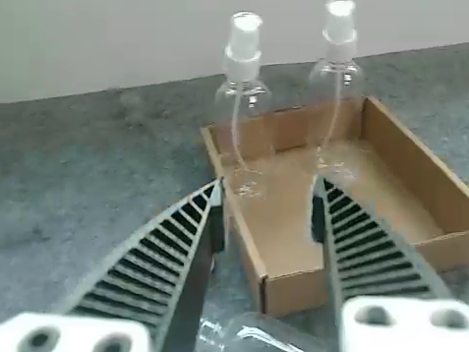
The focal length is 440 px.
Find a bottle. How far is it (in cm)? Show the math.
Position in the image: (244, 98)
Endpoints: (214, 107), (270, 104)
Size in pixels = √((270 − 214)² + (107 − 104)²) = 56 px
Real size ≈ 3.9 cm
Depth = focal length × real size / size in pixels = 440 × 3.9 / 56 = 30.6 cm
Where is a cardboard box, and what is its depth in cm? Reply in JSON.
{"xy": [412, 190], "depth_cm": 34.3}
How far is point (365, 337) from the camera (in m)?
0.071
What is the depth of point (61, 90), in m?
0.474
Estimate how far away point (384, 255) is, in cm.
9.4
